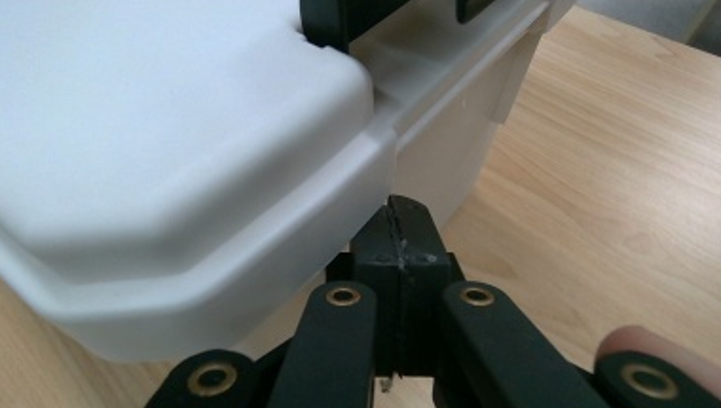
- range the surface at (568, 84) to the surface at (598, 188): 89 millimeters
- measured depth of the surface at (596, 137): 252 millimeters
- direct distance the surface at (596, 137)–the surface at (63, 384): 309 millimeters
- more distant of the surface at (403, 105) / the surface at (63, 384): The surface at (63, 384)
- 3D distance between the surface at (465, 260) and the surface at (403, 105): 135 millimeters
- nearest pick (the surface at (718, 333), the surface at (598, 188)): The surface at (718, 333)
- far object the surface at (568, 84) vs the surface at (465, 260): The surface at (568, 84)
